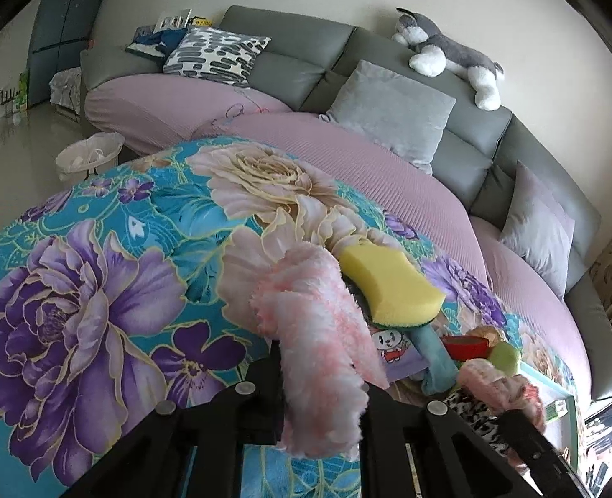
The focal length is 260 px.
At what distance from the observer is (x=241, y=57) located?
85.1 centimetres

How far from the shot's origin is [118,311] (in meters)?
0.15

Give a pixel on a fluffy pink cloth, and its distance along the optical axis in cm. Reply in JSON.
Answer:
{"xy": [320, 319], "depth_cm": 9.9}

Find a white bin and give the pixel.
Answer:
[88, 155]

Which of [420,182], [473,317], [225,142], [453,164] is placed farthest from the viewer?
[453,164]

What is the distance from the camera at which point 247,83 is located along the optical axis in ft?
3.02

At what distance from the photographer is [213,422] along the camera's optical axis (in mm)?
57

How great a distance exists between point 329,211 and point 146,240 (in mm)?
226

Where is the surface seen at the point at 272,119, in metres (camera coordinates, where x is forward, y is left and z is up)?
(0.604, 0.083, 0.337)

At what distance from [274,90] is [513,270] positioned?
1.10 meters

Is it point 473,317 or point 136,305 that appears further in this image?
point 473,317

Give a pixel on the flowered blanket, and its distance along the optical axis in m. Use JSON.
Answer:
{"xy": [88, 252], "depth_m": 0.165}

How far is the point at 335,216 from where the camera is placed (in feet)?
1.10

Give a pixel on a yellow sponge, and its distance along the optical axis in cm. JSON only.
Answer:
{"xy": [390, 286], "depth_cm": 20.2}

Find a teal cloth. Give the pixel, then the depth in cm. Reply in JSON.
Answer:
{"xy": [433, 358], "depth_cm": 18.9}

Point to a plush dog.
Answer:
(450,48)

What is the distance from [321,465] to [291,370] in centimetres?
11.2

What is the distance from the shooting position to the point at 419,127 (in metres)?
0.75

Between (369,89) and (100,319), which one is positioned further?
(369,89)

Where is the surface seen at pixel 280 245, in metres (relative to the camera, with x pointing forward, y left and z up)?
(0.254, 0.025, 0.004)

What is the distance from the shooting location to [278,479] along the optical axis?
111 mm

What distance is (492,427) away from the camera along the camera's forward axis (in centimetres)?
10.0

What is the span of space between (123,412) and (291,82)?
1173mm
